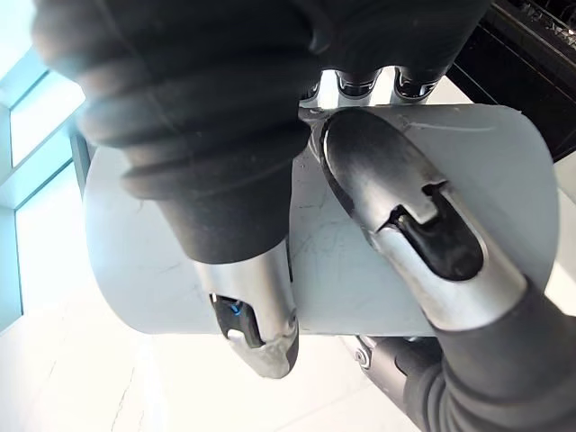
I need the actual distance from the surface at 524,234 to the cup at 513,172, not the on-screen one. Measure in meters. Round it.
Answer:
Straight line: 0.02 meters.
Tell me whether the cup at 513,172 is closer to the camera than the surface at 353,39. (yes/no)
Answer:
No.
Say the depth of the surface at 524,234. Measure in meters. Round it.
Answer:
Close to 0.08 meters.
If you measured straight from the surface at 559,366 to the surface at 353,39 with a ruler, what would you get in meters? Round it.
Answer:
0.10 meters
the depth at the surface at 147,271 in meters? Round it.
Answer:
Its depth is about 0.09 meters.
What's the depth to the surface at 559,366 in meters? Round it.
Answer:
Estimated at 0.07 meters.
